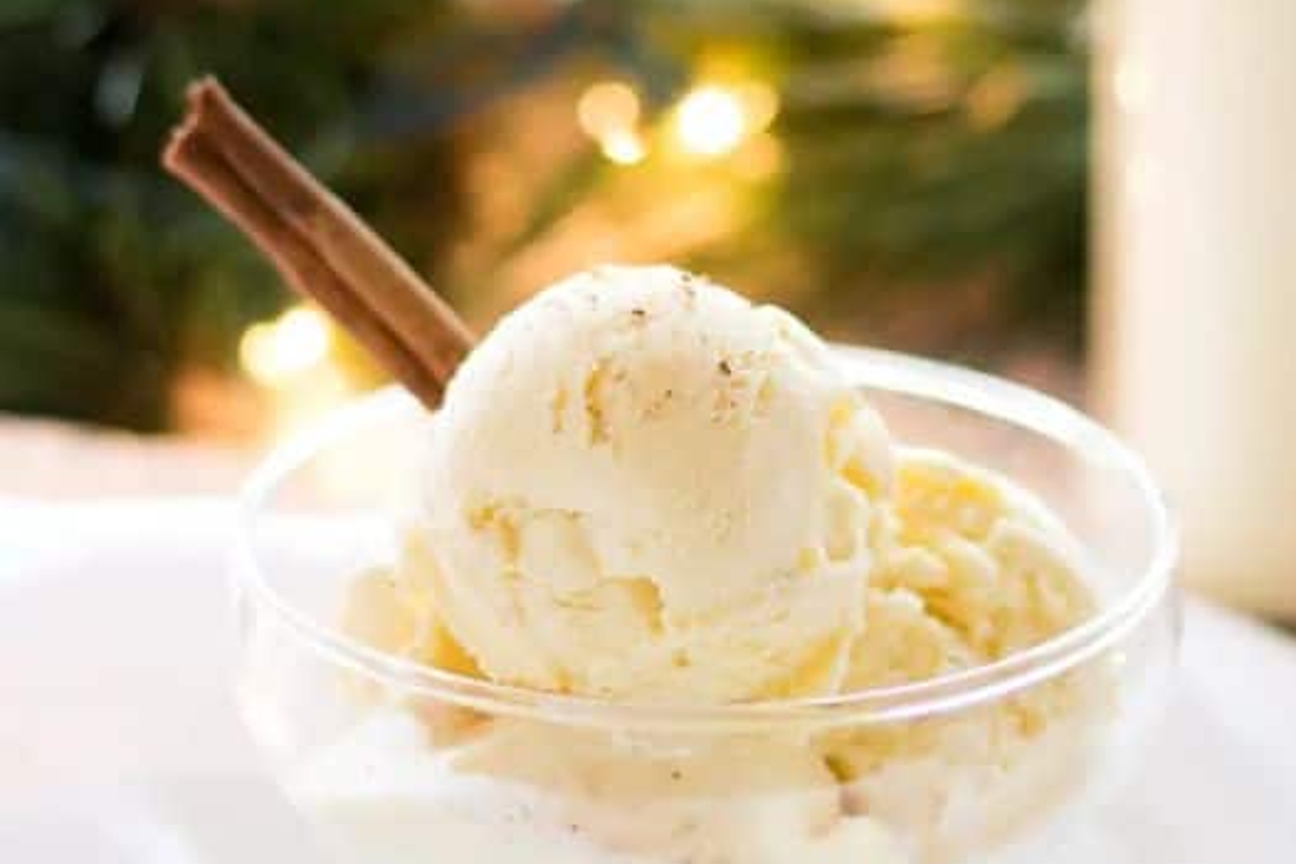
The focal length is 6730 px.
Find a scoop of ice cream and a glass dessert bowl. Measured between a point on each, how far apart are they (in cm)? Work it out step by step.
Scoop of ice cream: at (655, 497), depth: about 74.7 cm
Glass dessert bowl: at (702, 825), depth: about 74.5 cm
Difference in the image plane: about 3.7 cm
Depth difference = 74.7 - 74.5 = 0.2 cm
Distance = sqrt(difference in the image plane^2 + depth difference^2) = sqrt(3.7^2 + 0.2^2) = 3.7 cm
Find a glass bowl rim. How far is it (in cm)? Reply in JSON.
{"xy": [778, 707], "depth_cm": 74.1}
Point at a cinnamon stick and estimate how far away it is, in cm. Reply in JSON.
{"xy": [317, 240], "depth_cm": 81.1}
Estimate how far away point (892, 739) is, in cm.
75.1
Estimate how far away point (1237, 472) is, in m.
0.963
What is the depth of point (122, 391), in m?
1.074
